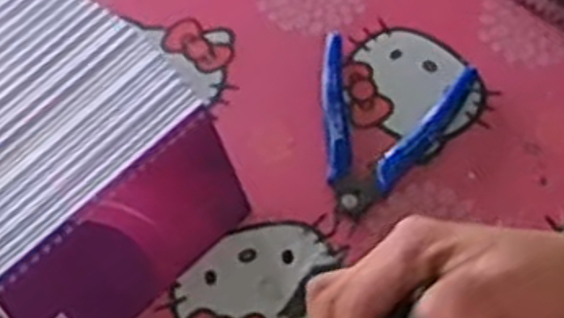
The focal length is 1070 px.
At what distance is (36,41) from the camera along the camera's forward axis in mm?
533

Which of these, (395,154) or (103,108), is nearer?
(103,108)

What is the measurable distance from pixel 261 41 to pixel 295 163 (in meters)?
0.084

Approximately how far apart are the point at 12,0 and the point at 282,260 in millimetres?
192

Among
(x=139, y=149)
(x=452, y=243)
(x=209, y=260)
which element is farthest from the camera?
(x=209, y=260)

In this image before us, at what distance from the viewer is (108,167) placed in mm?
494

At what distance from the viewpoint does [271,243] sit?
21.86 inches

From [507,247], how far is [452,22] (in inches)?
9.28

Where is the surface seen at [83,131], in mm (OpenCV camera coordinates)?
(-94, -13, 506)

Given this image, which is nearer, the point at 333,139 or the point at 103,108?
the point at 103,108

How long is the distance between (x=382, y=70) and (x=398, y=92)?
17mm

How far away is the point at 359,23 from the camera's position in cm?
62.1

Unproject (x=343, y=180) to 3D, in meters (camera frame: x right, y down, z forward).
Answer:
(0.032, 0.011, 0.565)

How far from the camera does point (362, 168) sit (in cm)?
57.1

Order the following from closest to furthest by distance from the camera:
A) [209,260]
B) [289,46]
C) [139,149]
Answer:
[139,149] → [209,260] → [289,46]

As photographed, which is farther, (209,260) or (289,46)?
(289,46)

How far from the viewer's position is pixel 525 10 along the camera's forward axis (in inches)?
24.40

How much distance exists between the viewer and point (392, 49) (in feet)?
2.014

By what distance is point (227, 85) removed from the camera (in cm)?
60.4

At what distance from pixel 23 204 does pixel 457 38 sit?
26.8 centimetres

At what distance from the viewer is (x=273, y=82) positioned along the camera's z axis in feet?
1.977

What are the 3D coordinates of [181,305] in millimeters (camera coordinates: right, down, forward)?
(-50, 73, 539)

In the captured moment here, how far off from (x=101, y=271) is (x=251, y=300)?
7.9cm
